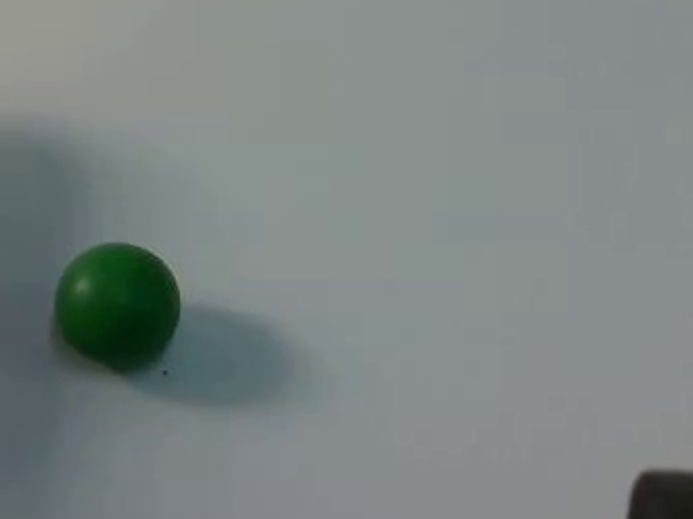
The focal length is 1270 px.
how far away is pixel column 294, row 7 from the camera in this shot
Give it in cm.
Estimated at 58.5 cm.
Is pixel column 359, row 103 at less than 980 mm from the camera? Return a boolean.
True
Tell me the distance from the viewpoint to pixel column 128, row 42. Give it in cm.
The depth is 56.2 cm.
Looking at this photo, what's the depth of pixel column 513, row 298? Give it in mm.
Around 488 mm.
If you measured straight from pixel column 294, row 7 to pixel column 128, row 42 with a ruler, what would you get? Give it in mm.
I'd say 79 mm.
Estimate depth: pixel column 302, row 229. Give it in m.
About 0.501 m.
